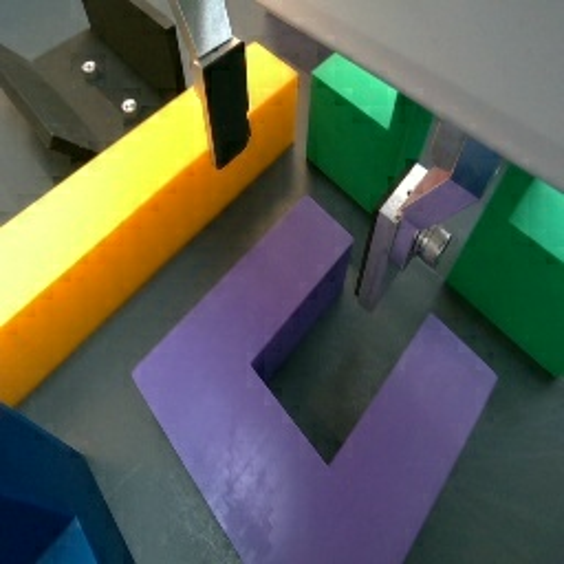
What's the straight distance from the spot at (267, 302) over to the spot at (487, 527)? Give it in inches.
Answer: 4.4
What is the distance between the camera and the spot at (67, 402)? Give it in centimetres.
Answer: 15.6
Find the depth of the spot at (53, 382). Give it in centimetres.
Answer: 16.0
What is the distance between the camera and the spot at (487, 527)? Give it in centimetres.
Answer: 13.6
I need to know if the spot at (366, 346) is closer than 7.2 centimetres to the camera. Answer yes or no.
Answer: No
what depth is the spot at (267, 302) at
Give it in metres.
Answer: 0.144
